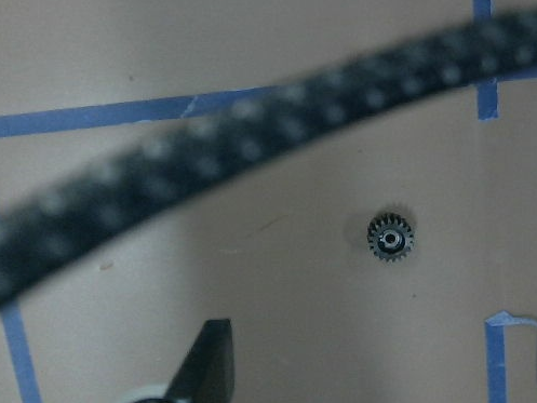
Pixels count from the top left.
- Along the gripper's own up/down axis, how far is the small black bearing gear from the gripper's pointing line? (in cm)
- 0.7 cm up
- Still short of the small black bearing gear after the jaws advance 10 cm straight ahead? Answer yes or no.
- no
